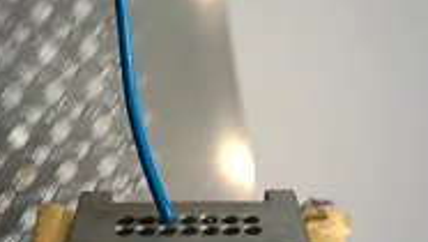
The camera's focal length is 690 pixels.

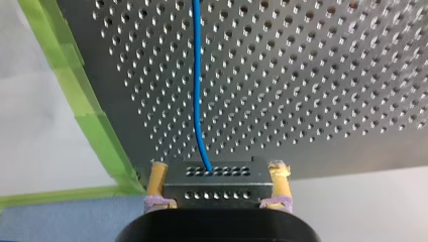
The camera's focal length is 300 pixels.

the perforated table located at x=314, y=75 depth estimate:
331 millimeters
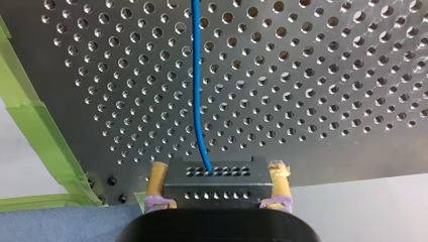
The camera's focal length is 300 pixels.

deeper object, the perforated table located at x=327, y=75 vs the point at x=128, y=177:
the point at x=128, y=177
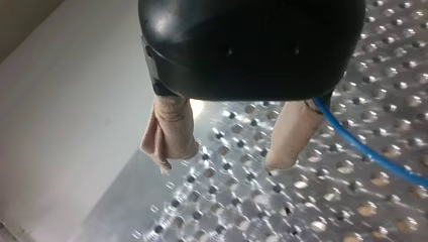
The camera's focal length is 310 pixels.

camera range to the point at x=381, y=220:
169 millimeters
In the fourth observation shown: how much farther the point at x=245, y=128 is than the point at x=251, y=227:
42 millimeters
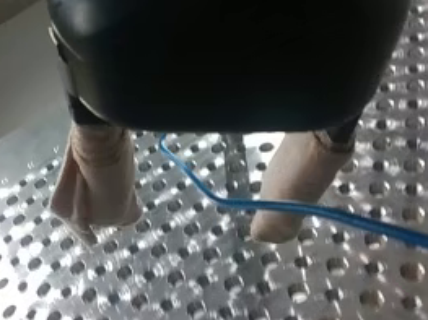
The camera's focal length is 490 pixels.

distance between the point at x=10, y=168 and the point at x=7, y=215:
45 millimeters
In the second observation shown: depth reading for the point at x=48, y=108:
388 millimeters
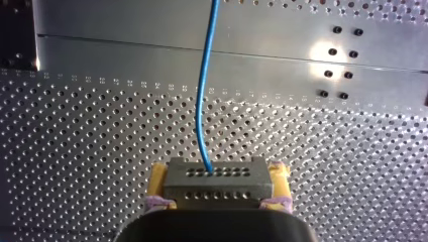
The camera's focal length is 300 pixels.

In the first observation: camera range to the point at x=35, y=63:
334 millimeters
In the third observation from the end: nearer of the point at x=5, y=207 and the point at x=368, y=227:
the point at x=368, y=227
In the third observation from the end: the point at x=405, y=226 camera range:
164 millimeters
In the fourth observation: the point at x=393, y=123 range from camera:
196 millimeters
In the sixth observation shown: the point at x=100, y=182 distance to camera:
497 millimeters
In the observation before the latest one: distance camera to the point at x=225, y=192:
258 millimeters
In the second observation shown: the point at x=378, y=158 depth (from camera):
383 millimeters
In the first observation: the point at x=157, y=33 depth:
350 millimeters
